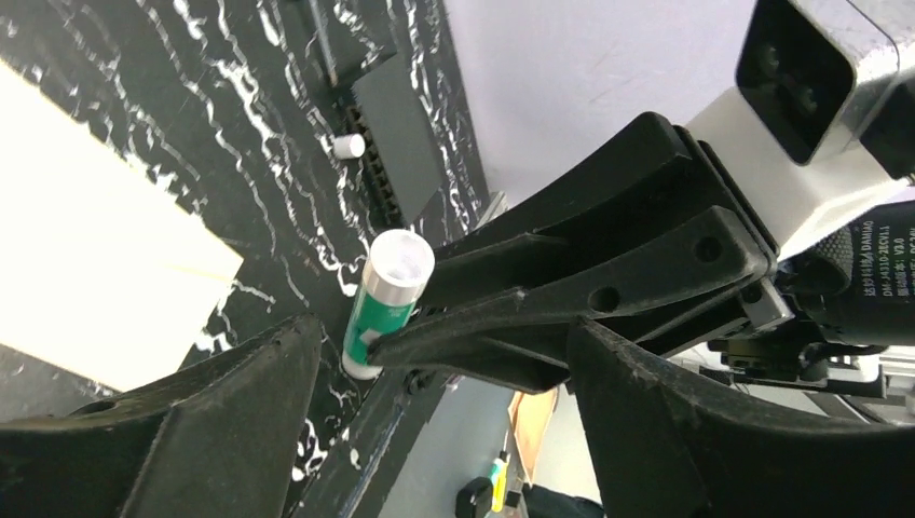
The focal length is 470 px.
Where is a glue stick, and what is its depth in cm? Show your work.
Location: (401, 258)
Opposite edges: (357, 292), (408, 317)
Span in the image = sqrt((408 - 357)**2 + (317 - 292)**2) = 57 px
Real span ~ 1.8 cm
Depth = focal length * real span / span in the image = 470 * 1.8 / 57 = 14.8 cm
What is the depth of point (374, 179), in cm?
48.1
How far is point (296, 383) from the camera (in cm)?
11.8
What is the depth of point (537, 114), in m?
0.716
